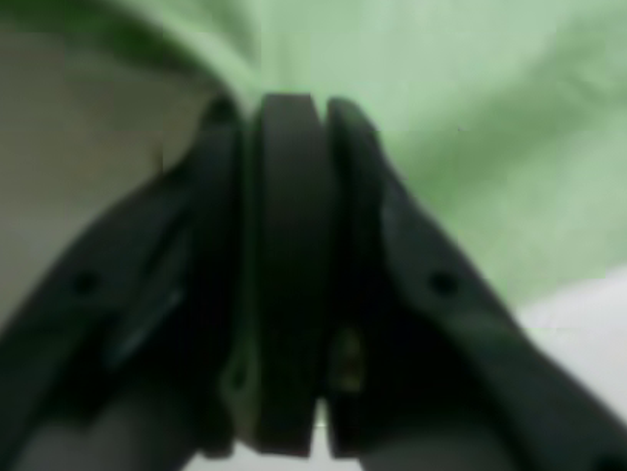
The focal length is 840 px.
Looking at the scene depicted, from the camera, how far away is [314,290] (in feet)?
0.324

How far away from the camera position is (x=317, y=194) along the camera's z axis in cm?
10.0

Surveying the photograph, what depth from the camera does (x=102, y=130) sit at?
0.710ft

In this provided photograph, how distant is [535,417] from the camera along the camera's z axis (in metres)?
0.070

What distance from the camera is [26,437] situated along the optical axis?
0.217 feet

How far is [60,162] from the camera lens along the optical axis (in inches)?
8.41
